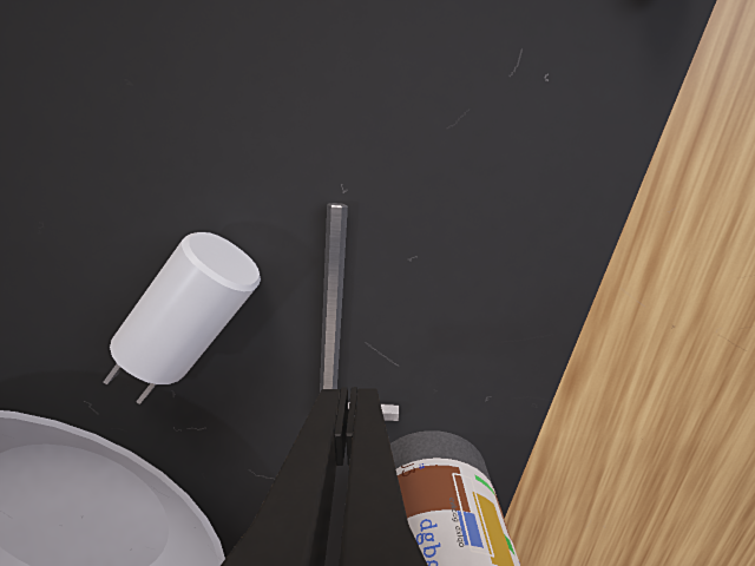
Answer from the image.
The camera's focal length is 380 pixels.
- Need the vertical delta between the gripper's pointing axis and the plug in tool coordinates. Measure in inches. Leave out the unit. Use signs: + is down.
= -1.0
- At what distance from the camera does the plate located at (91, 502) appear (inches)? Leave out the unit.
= 6.6
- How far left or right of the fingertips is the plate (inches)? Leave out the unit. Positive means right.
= -4.7
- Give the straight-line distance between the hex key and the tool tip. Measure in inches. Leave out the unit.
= 1.4
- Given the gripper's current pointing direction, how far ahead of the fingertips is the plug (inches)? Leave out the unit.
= 0.4
